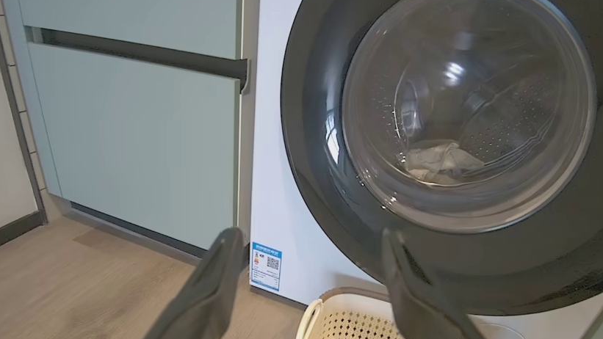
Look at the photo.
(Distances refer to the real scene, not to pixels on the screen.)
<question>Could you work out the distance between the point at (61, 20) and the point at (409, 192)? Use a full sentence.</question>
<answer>The estimated distance from the point at (409, 192) to the point at (61, 20) is 73.7 cm.</answer>
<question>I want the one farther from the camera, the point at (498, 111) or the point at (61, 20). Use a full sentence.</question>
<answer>In terms of distance to the camera, between the point at (498, 111) and the point at (61, 20) the larger belongs to the point at (61, 20).</answer>
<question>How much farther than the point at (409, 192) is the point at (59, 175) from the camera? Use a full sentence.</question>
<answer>Compared with the point at (409, 192), the point at (59, 175) is farther from the lens by 38.8 cm.</answer>
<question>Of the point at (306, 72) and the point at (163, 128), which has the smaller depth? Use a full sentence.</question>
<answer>Looking at the point at (306, 72) and the point at (163, 128), the camera sits closer to the point at (306, 72).</answer>
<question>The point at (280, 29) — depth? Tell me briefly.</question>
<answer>The depth of the point at (280, 29) is 53.8 cm.</answer>
